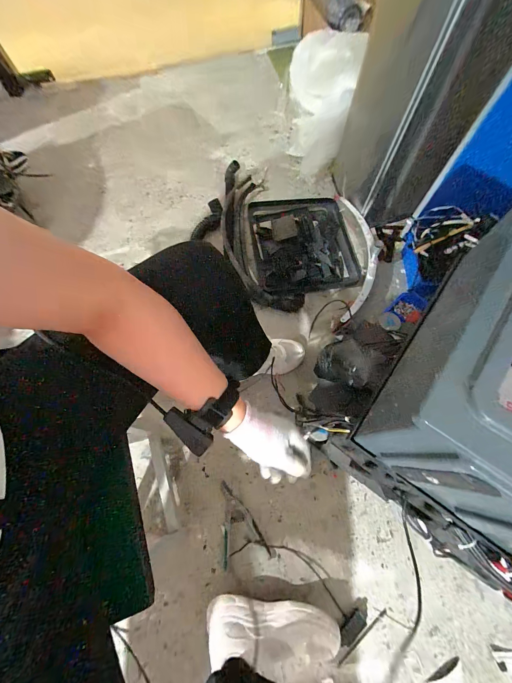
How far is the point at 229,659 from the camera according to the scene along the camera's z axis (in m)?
0.492

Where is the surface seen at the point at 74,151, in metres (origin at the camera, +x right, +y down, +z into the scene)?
(-0.698, -0.732, 1.046)

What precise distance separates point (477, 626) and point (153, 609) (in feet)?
2.350

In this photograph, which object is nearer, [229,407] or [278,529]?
[229,407]

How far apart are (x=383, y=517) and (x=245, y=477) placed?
351 millimetres

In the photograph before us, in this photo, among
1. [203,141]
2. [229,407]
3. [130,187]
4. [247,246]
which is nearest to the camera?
[229,407]

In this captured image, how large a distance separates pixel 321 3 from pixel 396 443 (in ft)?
5.538

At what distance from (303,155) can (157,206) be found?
1.898 feet

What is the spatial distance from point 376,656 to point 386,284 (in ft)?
3.077

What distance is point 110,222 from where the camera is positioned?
3.332ft

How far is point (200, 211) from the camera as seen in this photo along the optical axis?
979 millimetres

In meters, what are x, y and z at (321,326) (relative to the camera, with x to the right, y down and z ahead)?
(0.201, -0.047, 0.837)

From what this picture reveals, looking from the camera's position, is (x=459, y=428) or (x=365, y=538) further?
(x=365, y=538)

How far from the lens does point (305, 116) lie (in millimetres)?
968

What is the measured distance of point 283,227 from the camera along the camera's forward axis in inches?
35.11

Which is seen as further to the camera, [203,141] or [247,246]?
[203,141]

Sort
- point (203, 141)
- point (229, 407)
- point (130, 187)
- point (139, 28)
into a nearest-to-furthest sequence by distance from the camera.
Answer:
point (229, 407)
point (139, 28)
point (130, 187)
point (203, 141)

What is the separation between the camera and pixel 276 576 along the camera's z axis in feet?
2.069

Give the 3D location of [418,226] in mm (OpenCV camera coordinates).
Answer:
(497, -351, 832)

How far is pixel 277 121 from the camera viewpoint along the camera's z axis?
108.6 cm

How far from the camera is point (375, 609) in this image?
608 millimetres

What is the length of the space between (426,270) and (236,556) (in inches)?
36.57

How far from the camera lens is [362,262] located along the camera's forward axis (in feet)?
2.991
